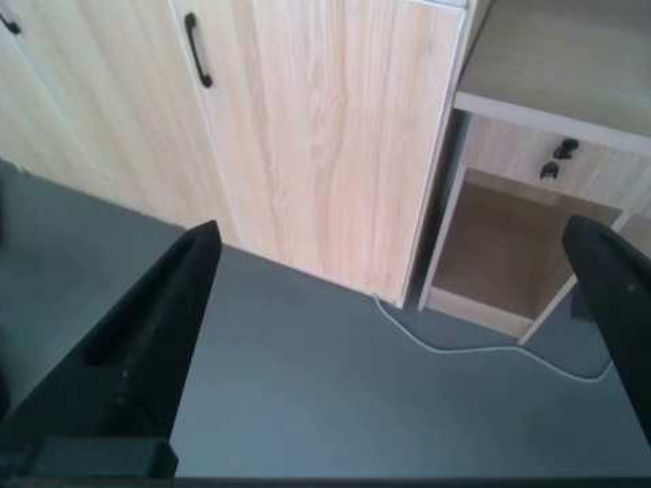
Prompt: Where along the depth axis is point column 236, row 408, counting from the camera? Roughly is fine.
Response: It's 1.04 meters away.

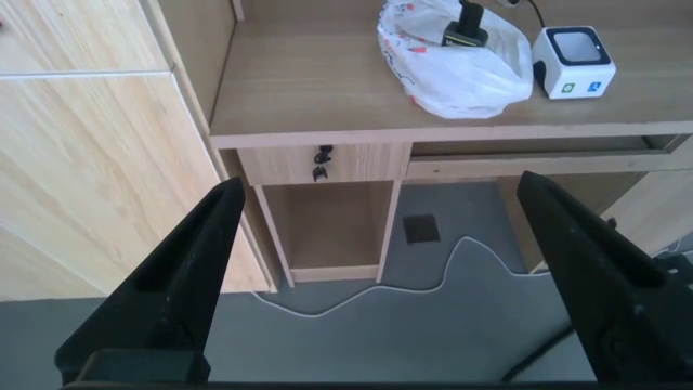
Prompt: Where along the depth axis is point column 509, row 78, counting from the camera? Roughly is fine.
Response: It's 0.52 meters away.

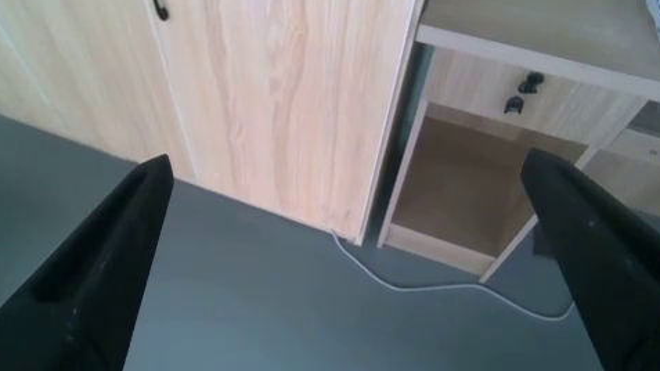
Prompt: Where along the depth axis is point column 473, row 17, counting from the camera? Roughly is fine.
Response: It's 0.66 meters away.

